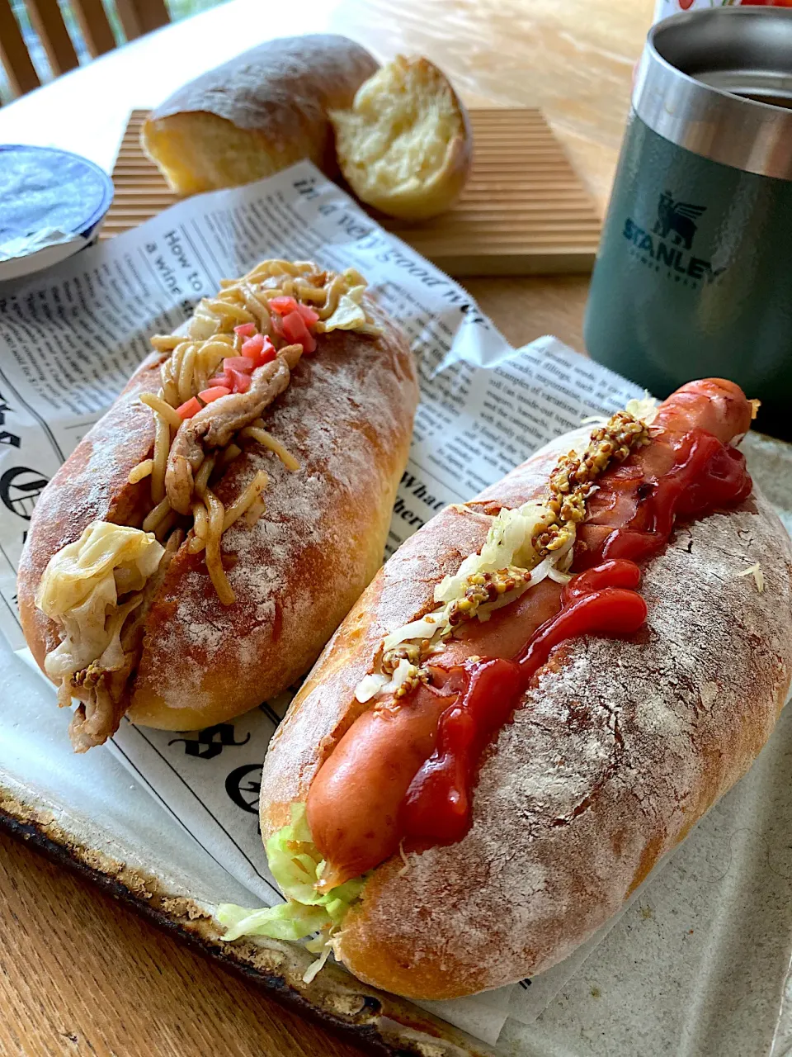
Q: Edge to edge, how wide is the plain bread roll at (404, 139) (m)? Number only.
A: 0.060
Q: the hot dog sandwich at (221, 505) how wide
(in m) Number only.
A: 0.077
